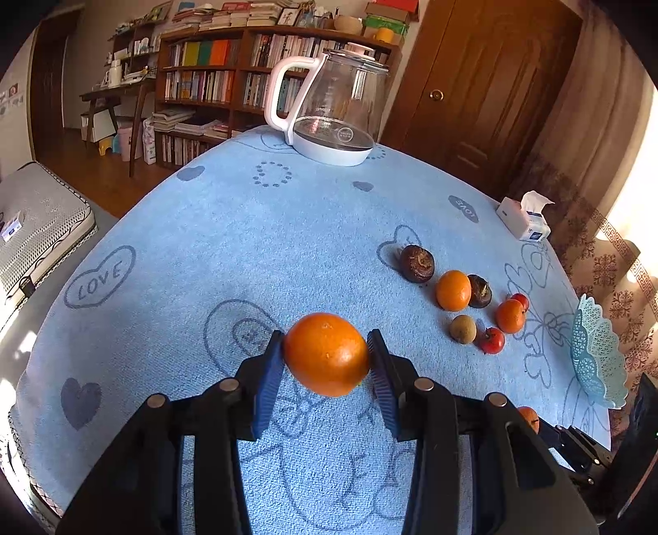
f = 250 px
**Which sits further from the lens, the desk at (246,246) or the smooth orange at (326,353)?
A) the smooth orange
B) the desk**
B

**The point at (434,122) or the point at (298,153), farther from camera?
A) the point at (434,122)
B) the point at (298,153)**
A

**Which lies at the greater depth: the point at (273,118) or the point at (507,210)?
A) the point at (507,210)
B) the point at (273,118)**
A

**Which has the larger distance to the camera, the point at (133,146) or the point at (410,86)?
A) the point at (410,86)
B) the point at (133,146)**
B

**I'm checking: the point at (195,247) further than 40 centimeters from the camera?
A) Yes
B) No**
B

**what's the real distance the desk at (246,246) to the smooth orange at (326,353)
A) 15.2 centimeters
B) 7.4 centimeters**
A

